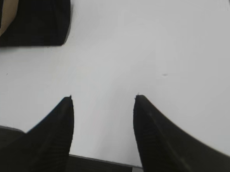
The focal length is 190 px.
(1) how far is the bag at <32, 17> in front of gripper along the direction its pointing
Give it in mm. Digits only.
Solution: 274
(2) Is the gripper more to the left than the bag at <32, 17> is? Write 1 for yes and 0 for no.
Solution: 0
